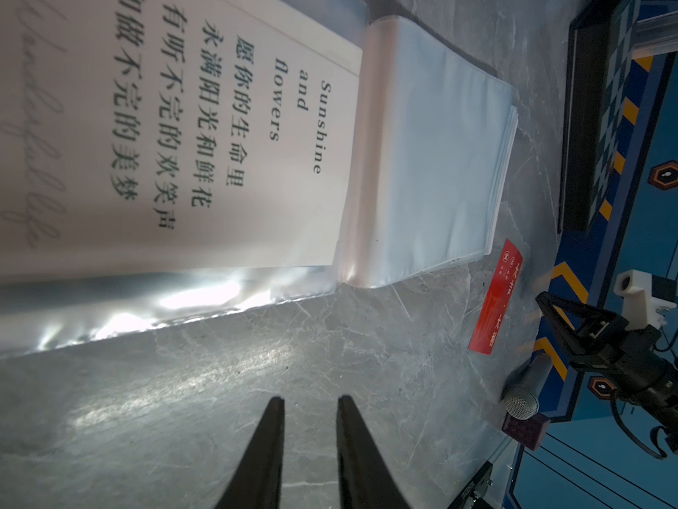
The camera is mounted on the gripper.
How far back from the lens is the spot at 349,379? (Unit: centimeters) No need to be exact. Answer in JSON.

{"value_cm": 23}

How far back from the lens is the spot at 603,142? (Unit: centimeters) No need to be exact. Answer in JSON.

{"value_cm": 47}

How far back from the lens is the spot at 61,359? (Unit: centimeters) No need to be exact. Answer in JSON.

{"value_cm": 10}

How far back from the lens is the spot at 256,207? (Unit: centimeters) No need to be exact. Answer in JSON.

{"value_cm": 12}

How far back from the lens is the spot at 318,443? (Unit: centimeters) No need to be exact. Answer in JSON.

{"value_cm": 22}

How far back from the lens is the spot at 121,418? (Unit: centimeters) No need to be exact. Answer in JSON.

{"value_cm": 12}

